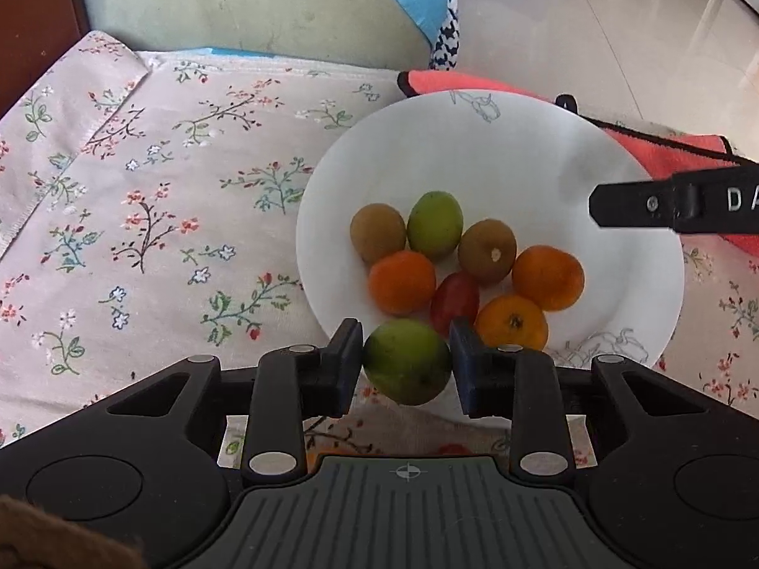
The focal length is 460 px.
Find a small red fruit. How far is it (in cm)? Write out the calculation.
Location: (454, 301)
Endpoints: (438, 287), (473, 322)
Span in the image = √((473 − 438)² + (322 − 287)²) = 49 px
Real span ≈ 2.2 cm
Depth = focal length × real span / span in the image = 460 × 2.2 / 49 = 20.7 cm
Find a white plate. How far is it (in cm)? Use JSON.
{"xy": [503, 149], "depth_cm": 27.9}
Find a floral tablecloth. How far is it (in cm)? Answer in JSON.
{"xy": [100, 193], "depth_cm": 24.3}
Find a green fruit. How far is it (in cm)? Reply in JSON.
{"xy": [408, 379], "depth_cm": 13.2}
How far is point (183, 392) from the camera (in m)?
0.079
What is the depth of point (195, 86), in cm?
32.3
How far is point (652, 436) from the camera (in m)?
0.063
